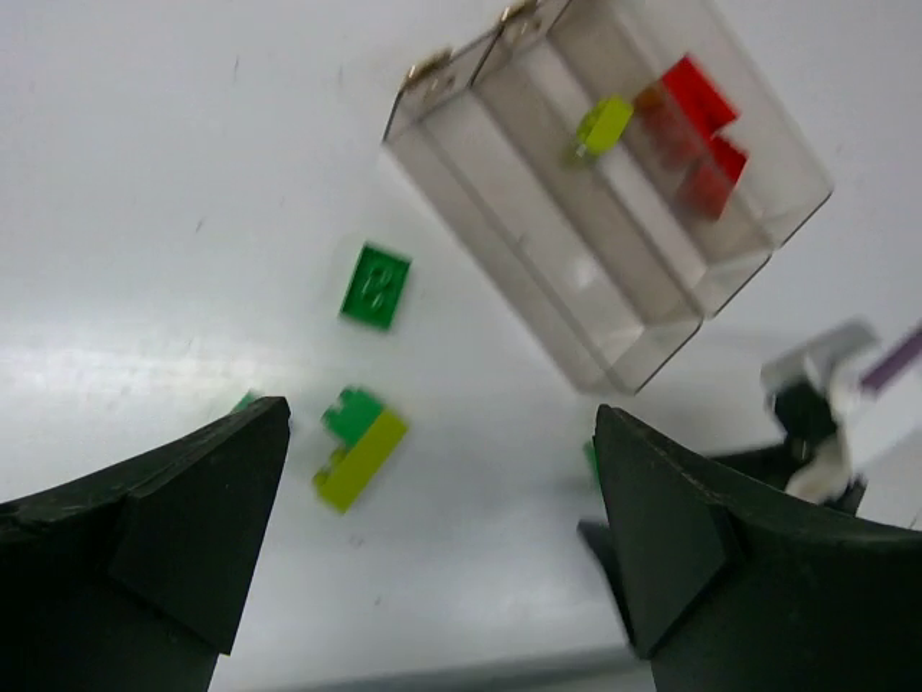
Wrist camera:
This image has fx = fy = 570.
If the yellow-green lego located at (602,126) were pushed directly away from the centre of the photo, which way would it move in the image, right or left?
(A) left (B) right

(B) right

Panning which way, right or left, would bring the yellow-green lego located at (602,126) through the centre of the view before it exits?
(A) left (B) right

(B) right

